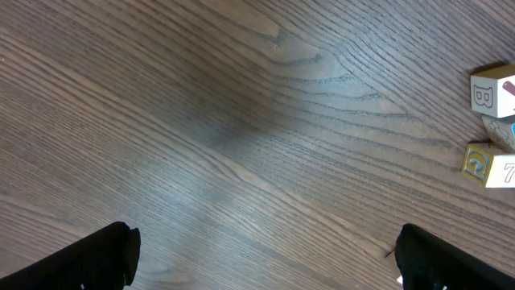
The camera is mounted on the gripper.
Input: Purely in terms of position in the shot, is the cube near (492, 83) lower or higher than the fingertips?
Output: The cube near (492, 83) is higher in the shot.
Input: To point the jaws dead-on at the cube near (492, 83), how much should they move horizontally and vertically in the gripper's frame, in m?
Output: Move 0.17 meters to the right and 0.03 meters up.
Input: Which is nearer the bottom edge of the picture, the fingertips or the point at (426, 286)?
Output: The point at (426, 286) is nearer the bottom of the picture than the fingertips.
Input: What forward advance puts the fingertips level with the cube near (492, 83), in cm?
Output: Around 12 centimeters to go.
